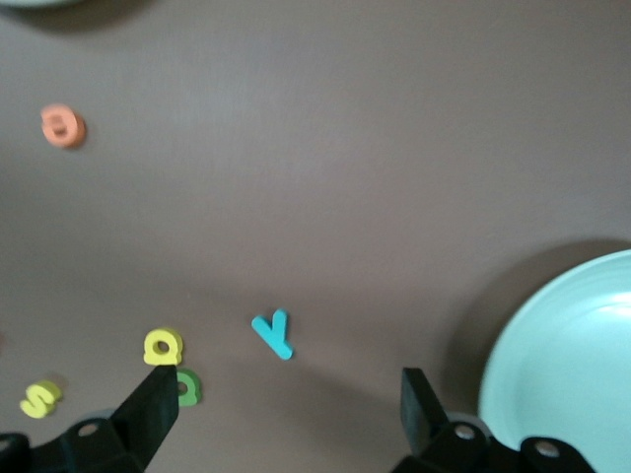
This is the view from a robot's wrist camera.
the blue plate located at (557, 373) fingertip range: 183 mm.
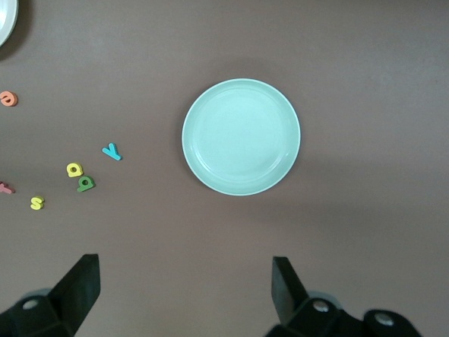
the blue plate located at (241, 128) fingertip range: 369 mm.
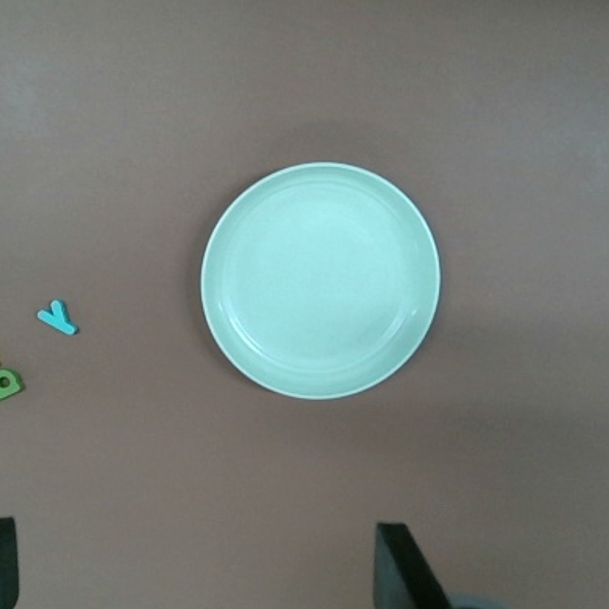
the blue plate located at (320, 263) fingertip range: 381 mm.
